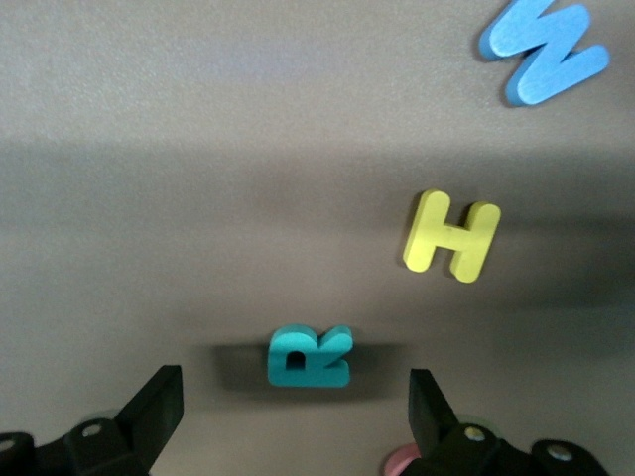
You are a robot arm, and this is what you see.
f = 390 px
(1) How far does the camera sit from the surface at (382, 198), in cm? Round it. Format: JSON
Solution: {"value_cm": 15}
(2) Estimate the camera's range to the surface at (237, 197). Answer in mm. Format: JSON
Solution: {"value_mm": 144}
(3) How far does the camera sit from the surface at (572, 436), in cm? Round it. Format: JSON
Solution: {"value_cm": 18}
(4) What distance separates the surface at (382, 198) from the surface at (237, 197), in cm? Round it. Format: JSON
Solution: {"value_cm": 5}
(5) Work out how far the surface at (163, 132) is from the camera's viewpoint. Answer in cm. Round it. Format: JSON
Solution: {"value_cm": 14}
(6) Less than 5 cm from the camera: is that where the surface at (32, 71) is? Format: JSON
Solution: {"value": false}
